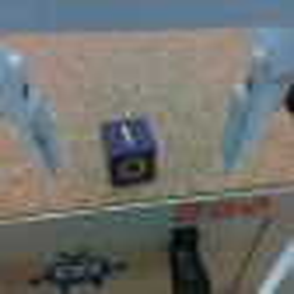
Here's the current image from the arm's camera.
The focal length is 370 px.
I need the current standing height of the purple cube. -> Approximately 3.6 cm
